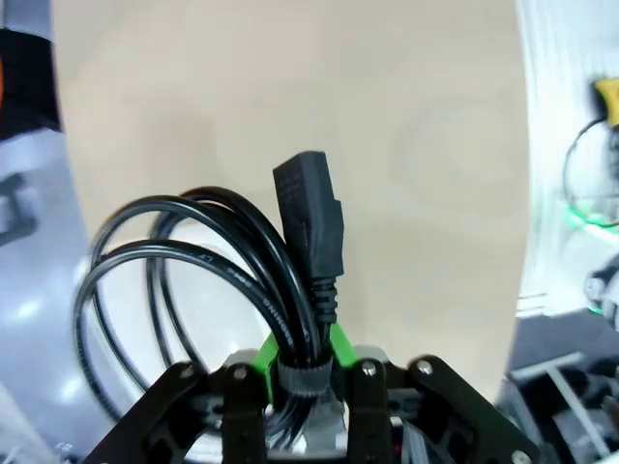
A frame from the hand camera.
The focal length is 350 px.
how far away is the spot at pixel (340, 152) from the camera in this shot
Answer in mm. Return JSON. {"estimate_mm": 381}
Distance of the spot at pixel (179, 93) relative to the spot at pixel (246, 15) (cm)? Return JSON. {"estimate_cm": 11.8}
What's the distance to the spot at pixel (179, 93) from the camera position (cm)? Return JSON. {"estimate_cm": 36.6}
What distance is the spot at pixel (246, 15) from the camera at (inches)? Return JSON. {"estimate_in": 13.0}
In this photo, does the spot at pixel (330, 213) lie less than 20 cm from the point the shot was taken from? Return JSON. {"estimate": true}
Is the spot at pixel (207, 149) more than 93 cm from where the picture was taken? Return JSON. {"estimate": false}
